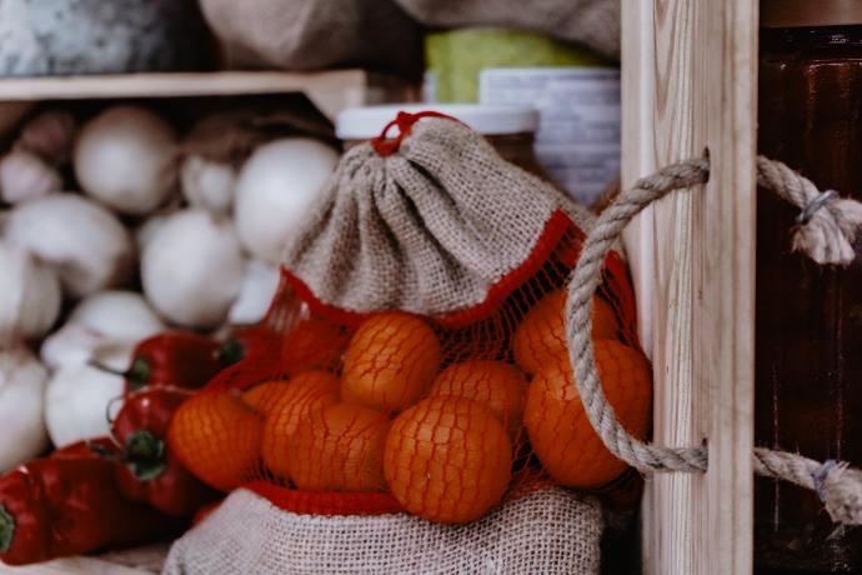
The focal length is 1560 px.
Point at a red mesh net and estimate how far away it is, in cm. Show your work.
Location: (421, 400)
Edges: (170, 441), (646, 363)
Apparent size = √((646 − 170)² + (441 − 363)²) = 482 px
Physical size ≈ 22.8 cm
Depth = focal length × physical size / apparent size = 1560 × 22.8 / 482 = 73.8 cm
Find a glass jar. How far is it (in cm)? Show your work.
Location: (477, 116)
Edges: (340, 116), (532, 134)
Apparent size = √((532 − 340)² + (134 − 116)²) = 193 px
Physical size ≈ 10.7 cm
Depth = focal length × physical size / apparent size = 1560 × 10.7 / 193 = 86.5 cm
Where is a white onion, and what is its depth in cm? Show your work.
Location: (100, 328)
Edges: (39, 353), (151, 308)
Apparent size = √((151 − 39)² + (353 − 308)²) = 121 px
Physical size ≈ 8.3 cm
Depth = focal length × physical size / apparent size = 1560 × 8.3 / 121 = 107.0 cm
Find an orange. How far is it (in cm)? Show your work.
Location: (572, 423)
Edges: (546, 470), (635, 350)
Apparent size = √((635 − 546)² + (470 − 350)²) = 149 px
Physical size ≈ 6.7 cm
Depth = focal length × physical size / apparent size = 1560 × 6.7 / 149 = 70.1 cm
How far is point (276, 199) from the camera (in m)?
1.02
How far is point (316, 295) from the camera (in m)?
0.80
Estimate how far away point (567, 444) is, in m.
0.70
